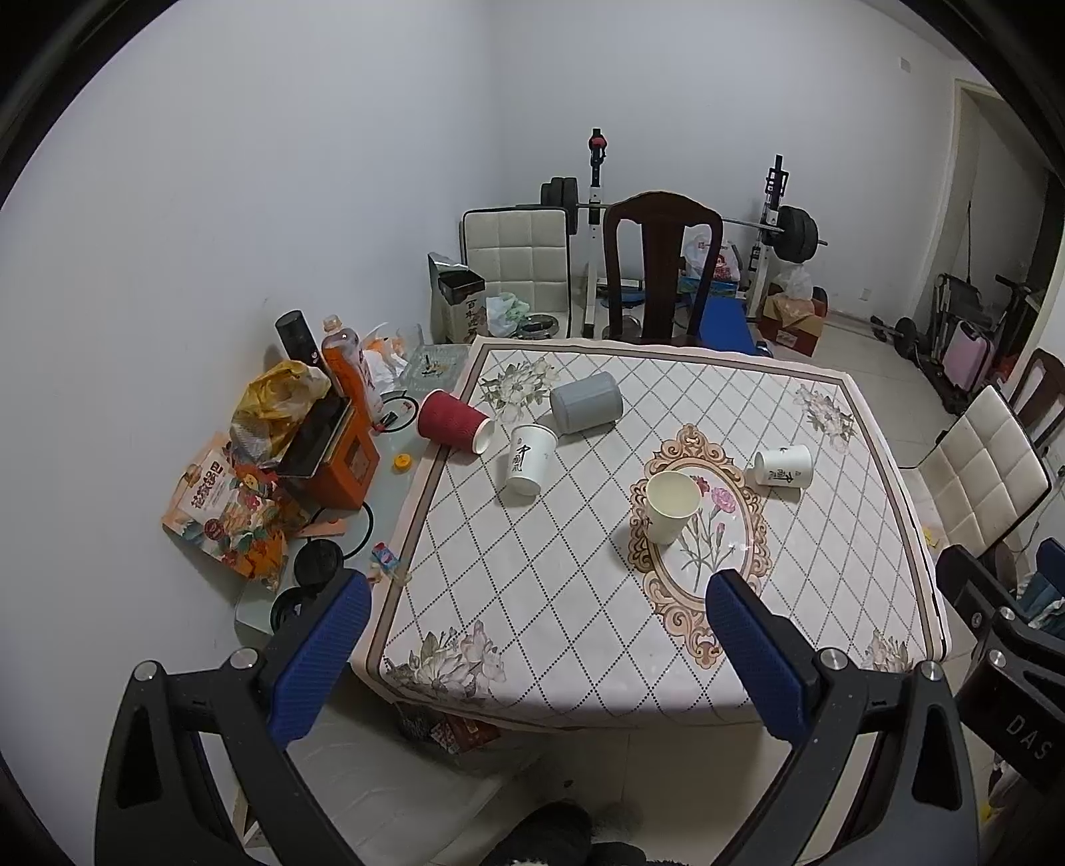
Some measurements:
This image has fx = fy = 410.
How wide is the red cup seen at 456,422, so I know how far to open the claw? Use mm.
76 mm
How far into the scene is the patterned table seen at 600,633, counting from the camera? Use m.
0.471 m
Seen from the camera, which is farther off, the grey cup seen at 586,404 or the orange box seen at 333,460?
the grey cup
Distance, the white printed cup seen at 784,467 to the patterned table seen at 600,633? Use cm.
37.8 cm
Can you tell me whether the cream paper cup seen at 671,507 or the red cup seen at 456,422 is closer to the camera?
the cream paper cup
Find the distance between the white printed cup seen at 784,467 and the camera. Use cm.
55.6 cm
